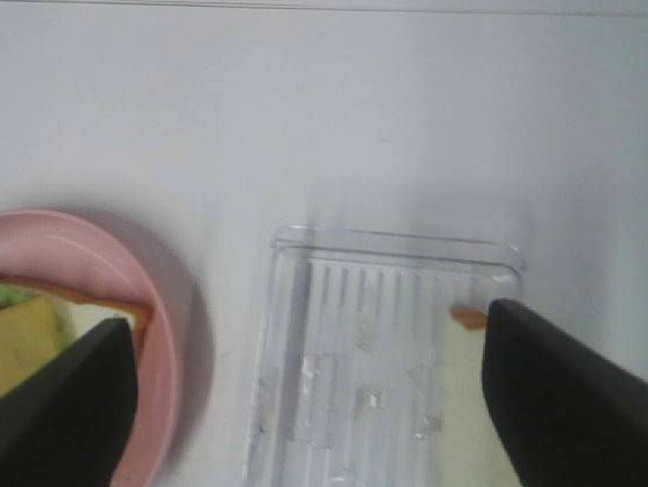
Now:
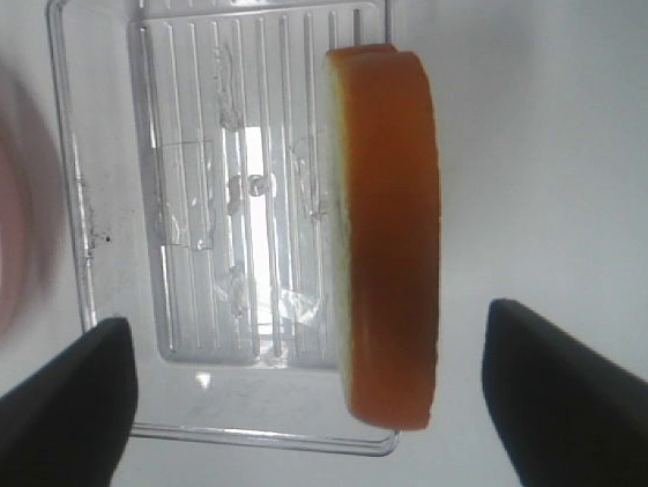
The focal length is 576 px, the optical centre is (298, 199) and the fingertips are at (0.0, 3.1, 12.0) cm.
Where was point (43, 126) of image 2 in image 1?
[207, 325]
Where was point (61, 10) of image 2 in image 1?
[278, 254]
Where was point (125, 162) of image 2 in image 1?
[279, 366]
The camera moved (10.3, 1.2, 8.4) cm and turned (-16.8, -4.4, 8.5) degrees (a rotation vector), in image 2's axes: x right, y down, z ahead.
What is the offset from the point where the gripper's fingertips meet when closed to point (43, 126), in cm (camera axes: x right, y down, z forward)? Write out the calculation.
Match in image 1: (207, 325)
Lens distortion: small
With the camera's turn undone = (207, 325) rotated by (16.8, 4.4, -8.5) degrees = (260, 163)
Shift in x = 260 - 43 = 217 px
Pixels from centre = 260 - 298 = -38 px
Depth = (focal length * move right - pixels from centre * move ahead) / shift = (576 * 10.3 - (-38) * 8.4) / 217 = (5932.8 - (-319.2)) / 217 = 6252 / 217 = 28.8 cm
Right of the camera ≈ -12.6 cm
Down from the camera ≈ -3.6 cm
Offset = (right, down, depth) - fingertips = (-12.6, -3.6, 28.8) - (0.0, 3.1, 12.0) = (-12.6, -6.7, 16.8) cm
If I closed now, would that point be between the fingertips? no
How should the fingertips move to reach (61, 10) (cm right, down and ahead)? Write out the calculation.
Match in image 1: (278, 254)
Lens distortion: small
With the camera's turn undone = (278, 254) rotated by (16.8, 4.4, -8.5) degrees = (318, 83)
Shift in x = 318 - 61 = 257 px
Pixels from centre = 318 - 298 = 20 px
Depth = (focal length * move right - pixels from centre * move ahead) / shift = (576 * 10.3 - 20 * 8.4) / 257 = (5932.8 - 168) / 257 = 5764.8 / 257 = 22.4 cm
Right of the camera ≈ -9.1 cm
Down from the camera ≈ -7.2 cm
Offset = (right, down, depth) - fingertips = (-9.1, -7.2, 22.4) - (0.0, 3.1, 12.0) = (-9.1, -10.3, 10.4) cm
If I closed now, would that point be between the fingertips? no
